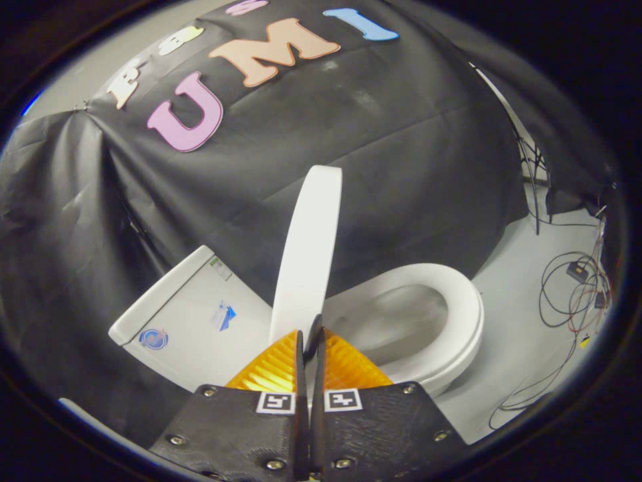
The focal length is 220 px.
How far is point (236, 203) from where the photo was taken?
2.349ft

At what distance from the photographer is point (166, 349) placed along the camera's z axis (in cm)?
24.6

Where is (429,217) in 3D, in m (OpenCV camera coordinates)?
(0.364, -0.094, 0.669)

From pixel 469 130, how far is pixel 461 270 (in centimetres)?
60.6

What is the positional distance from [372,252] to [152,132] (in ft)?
3.439

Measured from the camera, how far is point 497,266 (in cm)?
69.5

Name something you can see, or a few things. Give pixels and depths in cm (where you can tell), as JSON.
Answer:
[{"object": "seat ring", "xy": [464, 301]}, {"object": "grey floor", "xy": [511, 375]}, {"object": "black booth wall", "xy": [410, 154], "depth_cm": 59.0}, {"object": "bowl", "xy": [397, 321]}, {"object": "tank", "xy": [190, 314], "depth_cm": 34.0}]

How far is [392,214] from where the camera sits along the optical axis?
0.683 m

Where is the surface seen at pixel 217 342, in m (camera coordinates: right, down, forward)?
(-0.200, 0.225, 0.348)

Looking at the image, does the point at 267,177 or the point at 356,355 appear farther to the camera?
the point at 267,177

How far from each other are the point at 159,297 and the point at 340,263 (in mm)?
594

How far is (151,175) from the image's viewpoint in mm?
653

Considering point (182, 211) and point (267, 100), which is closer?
point (267, 100)

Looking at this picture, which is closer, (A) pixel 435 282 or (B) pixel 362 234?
(A) pixel 435 282

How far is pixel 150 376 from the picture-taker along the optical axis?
388 millimetres

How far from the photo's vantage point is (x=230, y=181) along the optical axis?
2.236ft

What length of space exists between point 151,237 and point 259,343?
58.7 centimetres

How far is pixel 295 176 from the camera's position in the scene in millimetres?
663
